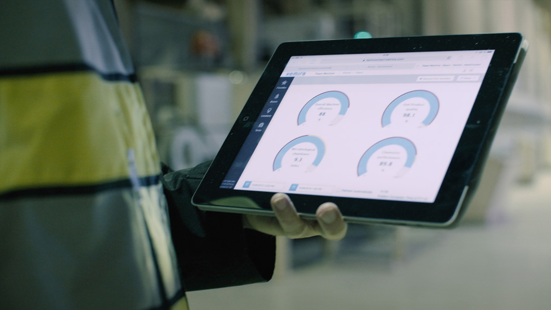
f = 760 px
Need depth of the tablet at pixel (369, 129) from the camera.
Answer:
55.3cm
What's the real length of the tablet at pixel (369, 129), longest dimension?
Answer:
23.5cm
